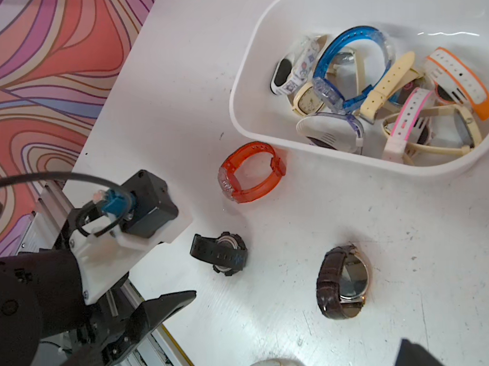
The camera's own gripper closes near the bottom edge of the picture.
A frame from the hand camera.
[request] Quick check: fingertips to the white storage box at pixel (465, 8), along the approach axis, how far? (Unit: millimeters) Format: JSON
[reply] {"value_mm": 251}
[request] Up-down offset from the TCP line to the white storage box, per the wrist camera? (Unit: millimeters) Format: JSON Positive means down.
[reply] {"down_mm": -89}
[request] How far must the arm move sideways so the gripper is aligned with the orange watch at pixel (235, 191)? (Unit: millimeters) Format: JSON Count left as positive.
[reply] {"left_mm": 26}
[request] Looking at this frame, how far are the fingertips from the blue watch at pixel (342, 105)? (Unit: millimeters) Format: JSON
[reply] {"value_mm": 266}
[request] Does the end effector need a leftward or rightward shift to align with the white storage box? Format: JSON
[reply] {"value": "right"}
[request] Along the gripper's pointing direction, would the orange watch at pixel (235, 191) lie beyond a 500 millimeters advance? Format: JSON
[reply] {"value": false}
